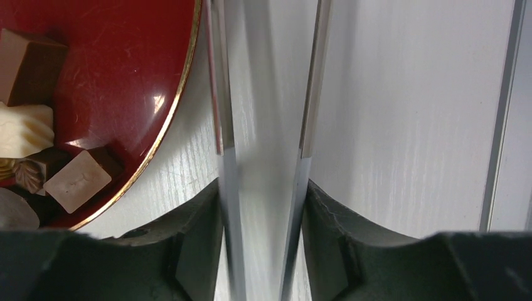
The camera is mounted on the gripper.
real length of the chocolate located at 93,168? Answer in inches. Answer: 1.5
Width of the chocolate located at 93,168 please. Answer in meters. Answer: 0.021
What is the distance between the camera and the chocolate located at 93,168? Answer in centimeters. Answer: 14.0
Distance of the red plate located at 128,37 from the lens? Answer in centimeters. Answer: 13.5
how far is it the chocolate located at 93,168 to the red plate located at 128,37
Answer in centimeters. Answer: 7.0
